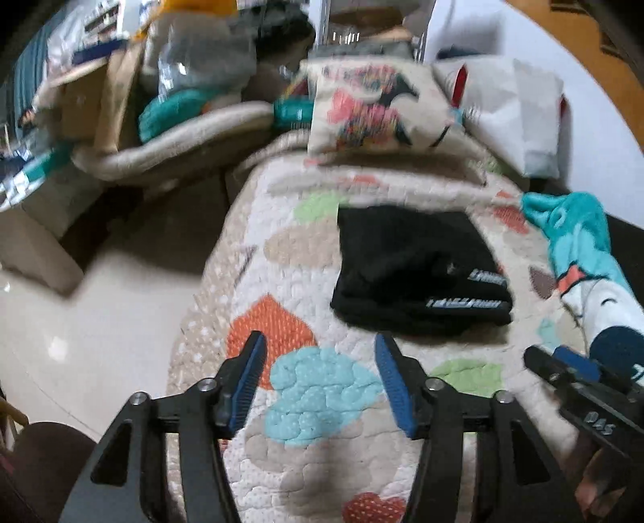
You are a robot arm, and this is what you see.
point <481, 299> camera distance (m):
0.201
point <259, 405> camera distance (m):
0.172
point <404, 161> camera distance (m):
0.494
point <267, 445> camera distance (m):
0.149
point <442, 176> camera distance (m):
0.475
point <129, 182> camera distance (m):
0.504
